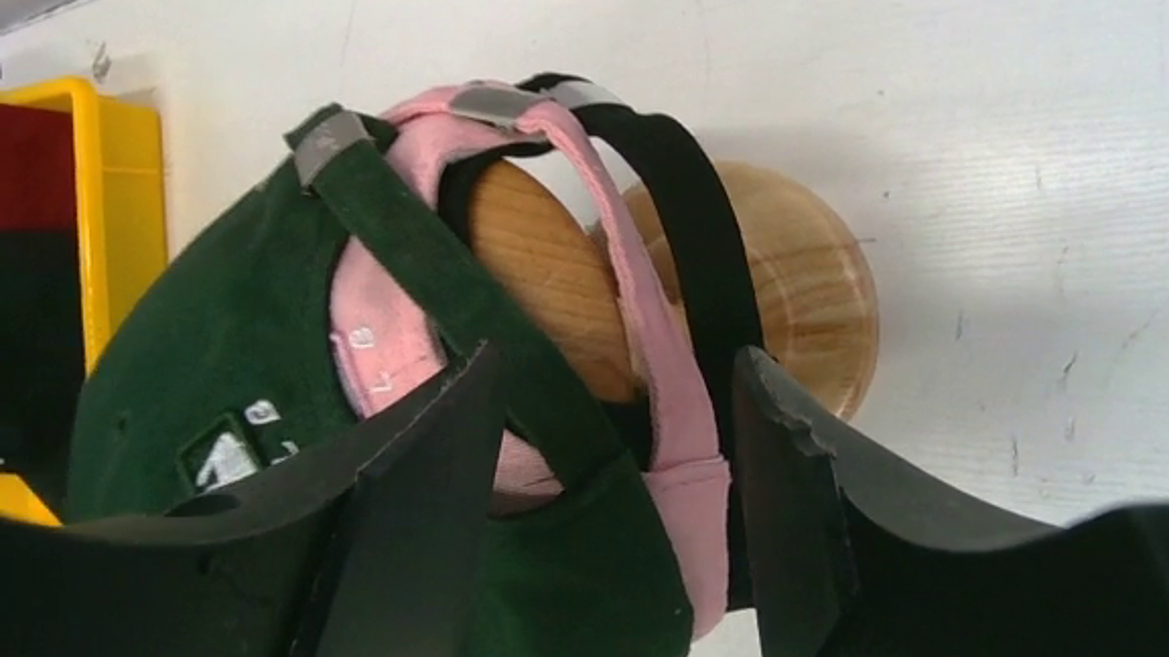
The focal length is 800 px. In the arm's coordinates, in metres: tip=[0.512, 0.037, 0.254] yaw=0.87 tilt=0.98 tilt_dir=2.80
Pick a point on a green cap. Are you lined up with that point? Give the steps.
Green cap: pixel (508, 591)
Where the gripper would land if it went straight down: (716, 347)
Gap right in the picture ~ -0.027 m
Gap up in the picture ~ -0.049 m
Picture right, in the arm's axes = (cos(yaw), sin(yaw)) = (cos(0.87), sin(0.87)) = (0.645, 0.764)
Picture up, in the arm's axes = (-sin(yaw), cos(yaw)) = (-0.764, 0.645)
Move = gap right * picture right + gap up * picture up = -0.027 * (0.645, 0.764) + (-0.049) * (-0.764, 0.645) = (0.020, -0.052) m
Target = tip + move = (0.512, 0.037) + (0.020, -0.052) = (0.532, -0.015) m
Distance to move = sqrt(0.020**2 + (-0.052)**2) = 0.056 m
Lined up (within 0.02 m)? 0.056 >= 0.02, so no
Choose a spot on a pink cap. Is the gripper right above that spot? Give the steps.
Pink cap: pixel (660, 347)
Where the gripper would land if it went straight down: (716, 347)
Gap right in the picture ~ -0.008 m
Gap up in the picture ~ 0.001 m
Picture right, in the arm's axes = (cos(yaw), sin(yaw)) = (cos(0.87), sin(0.87)) = (0.645, 0.764)
Picture up, in the arm's axes = (-sin(yaw), cos(yaw)) = (-0.764, 0.645)
Move = gap right * picture right + gap up * picture up = -0.008 * (0.645, 0.764) + 0.001 * (-0.764, 0.645) = (-0.006, -0.005) m
Target = tip + move = (0.512, 0.037) + (-0.006, -0.005) = (0.506, 0.032) m
Distance to move = sqrt((-0.006)**2 + (-0.005)**2) = 0.008 m
Lined up (within 0.02 m)? 0.008 < 0.02, so yes
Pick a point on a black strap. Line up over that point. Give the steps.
Black strap: pixel (701, 236)
Where the gripper would land if it went straight down: (716, 347)
Gap right in the picture ~ -0.001 m
Gap up in the picture ~ 0.026 m
Picture right, in the arm's axes = (cos(yaw), sin(yaw)) = (cos(0.87), sin(0.87)) = (0.645, 0.764)
Picture up, in the arm's axes = (-sin(yaw), cos(yaw)) = (-0.764, 0.645)
Move = gap right * picture right + gap up * picture up = -0.001 * (0.645, 0.764) + 0.026 * (-0.764, 0.645) = (-0.021, 0.016) m
Target = tip + move = (0.512, 0.037) + (-0.021, 0.016) = (0.491, 0.053) m
Distance to move = sqrt((-0.021)**2 + 0.016**2) = 0.026 m
Already lined up (within 0.02 m)? 0.026 >= 0.02, so no
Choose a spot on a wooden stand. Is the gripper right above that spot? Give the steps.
Wooden stand: pixel (812, 286)
Where the gripper would land if it went straight down: (716, 347)
Gap right in the picture ~ -0.025 m (measured parallel to the ground, though from here the point appears right of the landing spot)
Gap up in the picture ~ 0.013 m
Picture right, in the arm's axes = (cos(yaw), sin(yaw)) = (cos(0.87), sin(0.87)) = (0.645, 0.764)
Picture up, in the arm's axes = (-sin(yaw), cos(yaw)) = (-0.764, 0.645)
Move = gap right * picture right + gap up * picture up = -0.025 * (0.645, 0.764) + 0.013 * (-0.764, 0.645) = (-0.026, -0.011) m
Target = tip + move = (0.512, 0.037) + (-0.026, -0.011) = (0.486, 0.026) m
Distance to move = sqrt((-0.026)**2 + (-0.011)**2) = 0.028 m
Lined up (within 0.02 m)? 0.028 >= 0.02, so no
